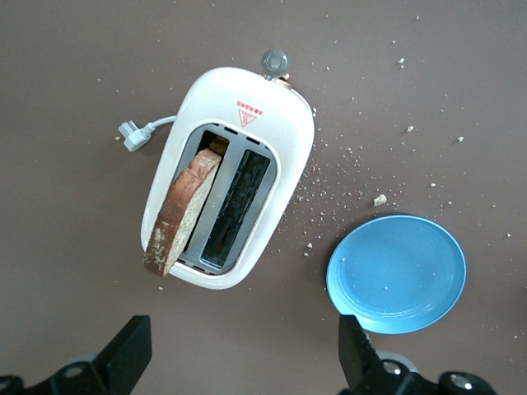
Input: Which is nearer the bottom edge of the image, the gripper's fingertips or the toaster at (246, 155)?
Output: the gripper's fingertips
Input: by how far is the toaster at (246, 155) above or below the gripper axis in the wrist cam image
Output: up by 9.2 cm
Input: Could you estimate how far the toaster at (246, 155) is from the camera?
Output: 29.7 cm
